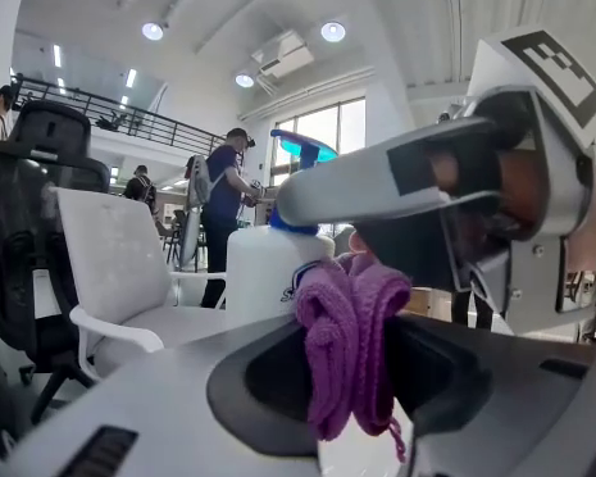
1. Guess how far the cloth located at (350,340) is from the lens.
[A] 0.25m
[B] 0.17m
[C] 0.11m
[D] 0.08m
D
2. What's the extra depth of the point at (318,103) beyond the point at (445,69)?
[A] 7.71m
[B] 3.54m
B
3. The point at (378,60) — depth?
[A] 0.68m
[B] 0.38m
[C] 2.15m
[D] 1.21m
D
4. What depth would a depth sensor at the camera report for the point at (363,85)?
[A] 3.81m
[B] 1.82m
A
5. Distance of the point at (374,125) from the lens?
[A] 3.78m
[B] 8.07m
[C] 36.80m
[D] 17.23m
A
